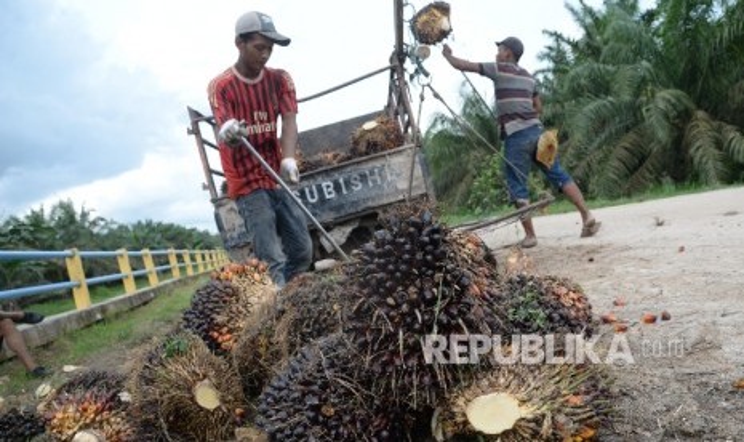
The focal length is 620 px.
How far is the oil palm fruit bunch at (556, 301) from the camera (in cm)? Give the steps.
Endpoints: (503, 305), (593, 311)
Actual size ≈ 36.1 cm
Size in the image = sqrt((593 - 503)^2 + (311 - 305)^2) = 90 px
Depth = focal length * actual size / size in the image = 620 * 36.1 / 90 = 248.7 cm
